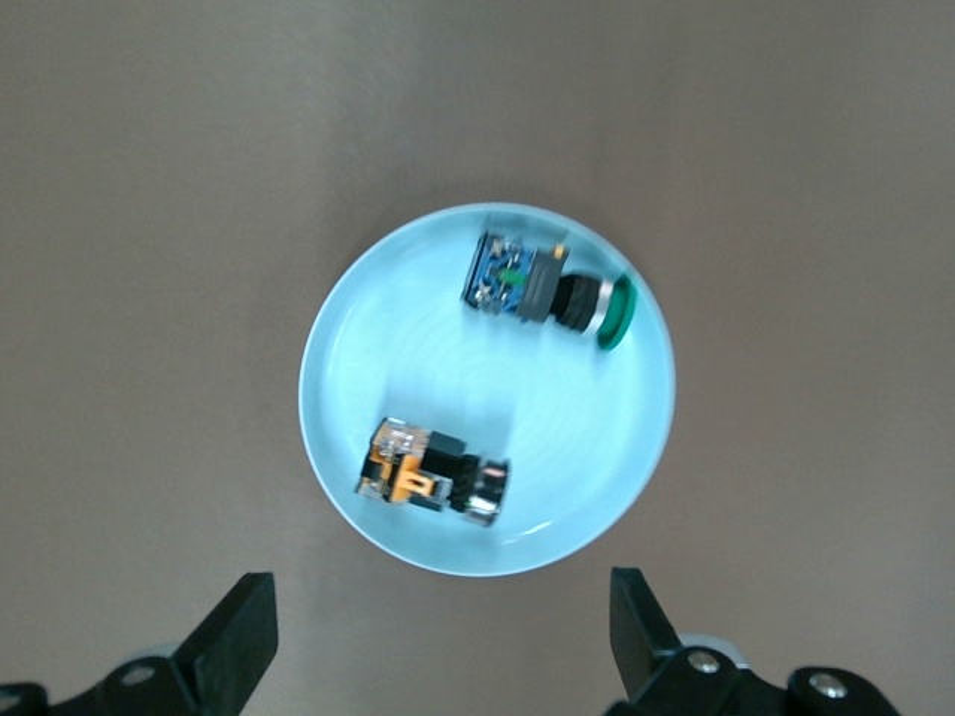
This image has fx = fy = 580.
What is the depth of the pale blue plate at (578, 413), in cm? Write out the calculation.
Real size ≈ 18.4 cm
Edges: (300, 389), (673, 389)
Size in pixels = 673 − 300 = 373 px
Depth = focal length × real size / size in pixels = 580 × 18.4 / 373 = 28.6 cm
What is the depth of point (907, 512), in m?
0.348
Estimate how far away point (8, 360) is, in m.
0.262
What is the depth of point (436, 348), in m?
0.289
